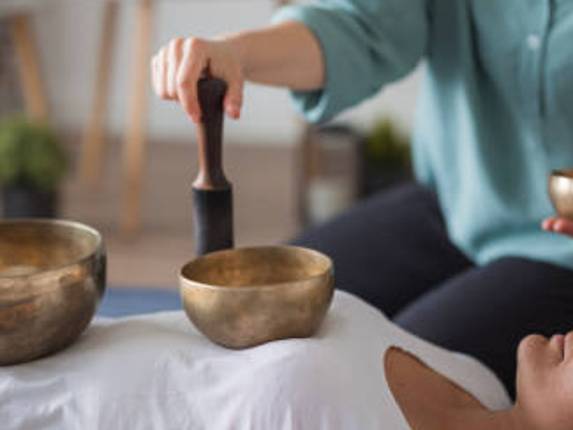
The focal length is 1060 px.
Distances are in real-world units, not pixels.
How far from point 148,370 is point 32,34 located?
157 inches

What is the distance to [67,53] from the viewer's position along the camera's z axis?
194 inches

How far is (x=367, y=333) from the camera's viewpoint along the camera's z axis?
123 centimetres

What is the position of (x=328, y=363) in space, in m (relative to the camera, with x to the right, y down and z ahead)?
(0.04, 0.16, 1.12)

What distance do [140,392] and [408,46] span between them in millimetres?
826

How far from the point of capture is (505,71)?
1.68m

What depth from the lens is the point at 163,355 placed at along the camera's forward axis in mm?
1161

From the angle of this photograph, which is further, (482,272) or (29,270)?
(482,272)

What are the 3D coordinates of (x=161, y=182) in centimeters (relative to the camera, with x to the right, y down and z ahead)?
(-48, -13, 409)

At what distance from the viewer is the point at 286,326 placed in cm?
115

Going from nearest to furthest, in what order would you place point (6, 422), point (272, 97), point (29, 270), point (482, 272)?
point (6, 422) → point (29, 270) → point (482, 272) → point (272, 97)

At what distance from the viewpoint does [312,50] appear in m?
1.53

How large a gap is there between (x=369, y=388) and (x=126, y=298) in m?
0.96

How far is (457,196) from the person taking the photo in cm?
181

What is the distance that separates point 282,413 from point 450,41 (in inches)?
34.3

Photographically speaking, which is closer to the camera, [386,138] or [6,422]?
[6,422]

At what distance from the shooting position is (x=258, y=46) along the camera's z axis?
142 cm

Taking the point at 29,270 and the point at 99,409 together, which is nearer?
the point at 99,409

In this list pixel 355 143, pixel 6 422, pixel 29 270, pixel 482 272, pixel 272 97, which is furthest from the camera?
pixel 272 97

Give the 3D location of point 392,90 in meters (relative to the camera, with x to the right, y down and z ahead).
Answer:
(0.47, -0.55, 4.68)

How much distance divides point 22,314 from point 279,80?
0.54 m

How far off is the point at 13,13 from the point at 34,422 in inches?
109

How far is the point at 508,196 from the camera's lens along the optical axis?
173cm
